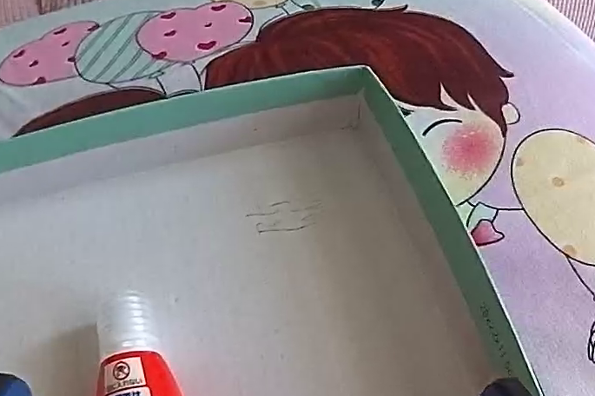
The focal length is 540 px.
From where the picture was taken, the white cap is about 0.157 meters away.
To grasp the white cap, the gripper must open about 0.018 meters.
